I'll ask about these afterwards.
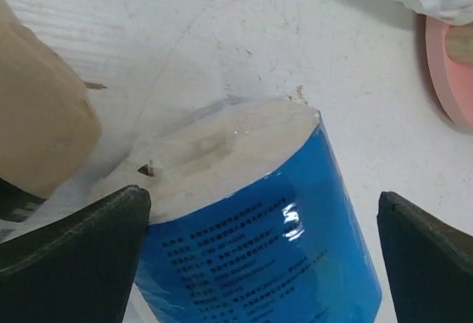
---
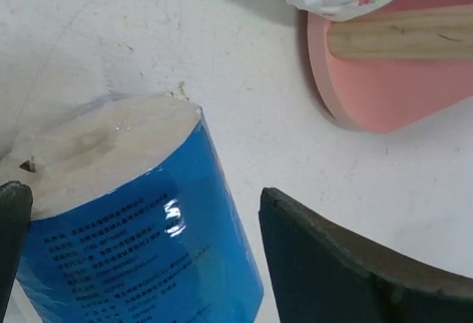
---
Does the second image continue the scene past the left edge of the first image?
no
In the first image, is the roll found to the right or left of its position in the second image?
right
